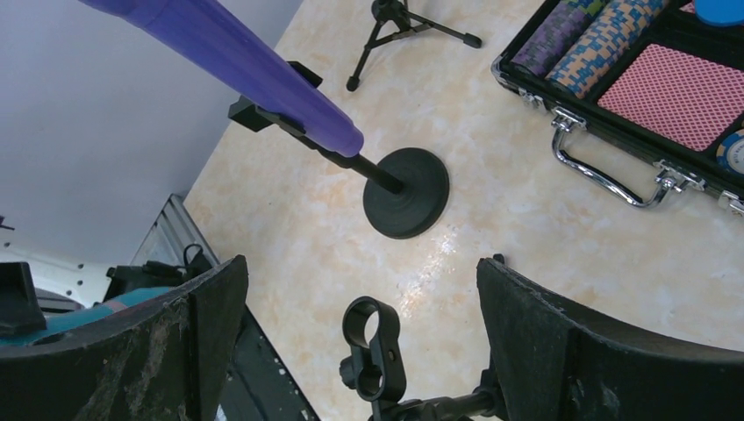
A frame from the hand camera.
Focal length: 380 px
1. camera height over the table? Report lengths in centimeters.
36.4
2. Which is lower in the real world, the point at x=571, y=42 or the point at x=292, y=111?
point at x=571, y=42
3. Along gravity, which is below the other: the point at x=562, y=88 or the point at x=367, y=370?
point at x=562, y=88
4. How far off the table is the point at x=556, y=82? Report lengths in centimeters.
4.3
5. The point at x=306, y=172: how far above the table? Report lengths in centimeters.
0.0
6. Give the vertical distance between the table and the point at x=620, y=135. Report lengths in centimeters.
4.0
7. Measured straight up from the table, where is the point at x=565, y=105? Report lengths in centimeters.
3.8
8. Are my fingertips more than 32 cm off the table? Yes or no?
No.
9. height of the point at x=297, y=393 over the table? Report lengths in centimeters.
0.0
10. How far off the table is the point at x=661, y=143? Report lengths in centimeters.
4.1
